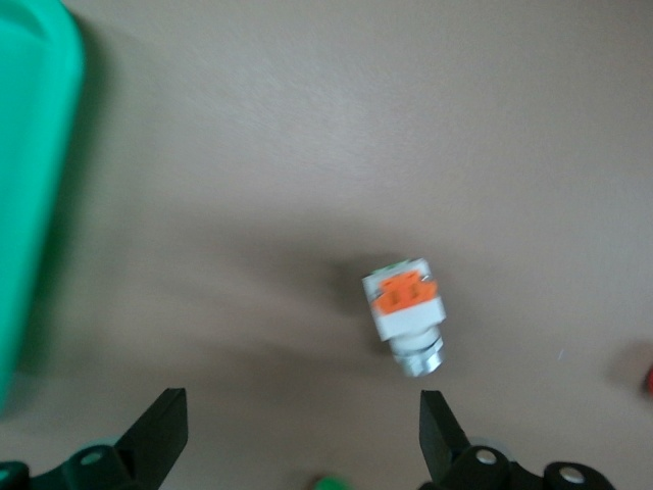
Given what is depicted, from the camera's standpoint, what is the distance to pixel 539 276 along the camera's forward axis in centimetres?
25.9

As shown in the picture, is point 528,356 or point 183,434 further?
point 528,356

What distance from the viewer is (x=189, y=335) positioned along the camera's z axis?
0.859ft

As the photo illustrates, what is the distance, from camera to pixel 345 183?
24.6 centimetres

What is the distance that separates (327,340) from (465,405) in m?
0.109

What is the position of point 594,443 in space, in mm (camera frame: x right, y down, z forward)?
(190, 139, 281)

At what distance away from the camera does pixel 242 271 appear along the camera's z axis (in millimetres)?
255

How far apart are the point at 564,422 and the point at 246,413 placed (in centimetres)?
22.5

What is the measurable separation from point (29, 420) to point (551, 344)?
1.182ft

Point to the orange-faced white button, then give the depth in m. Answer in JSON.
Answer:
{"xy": [408, 311], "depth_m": 0.236}

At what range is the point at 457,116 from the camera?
240 millimetres

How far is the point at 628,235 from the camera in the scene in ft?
0.836

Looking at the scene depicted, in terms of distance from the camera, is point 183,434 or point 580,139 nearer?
point 183,434

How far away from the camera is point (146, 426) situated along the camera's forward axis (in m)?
0.120

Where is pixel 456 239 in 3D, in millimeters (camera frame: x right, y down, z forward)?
(82, -6, 254)

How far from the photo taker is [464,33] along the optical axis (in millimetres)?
232

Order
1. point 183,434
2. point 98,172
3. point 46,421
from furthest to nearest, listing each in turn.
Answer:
point 46,421 → point 98,172 → point 183,434

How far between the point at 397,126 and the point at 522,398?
205 millimetres
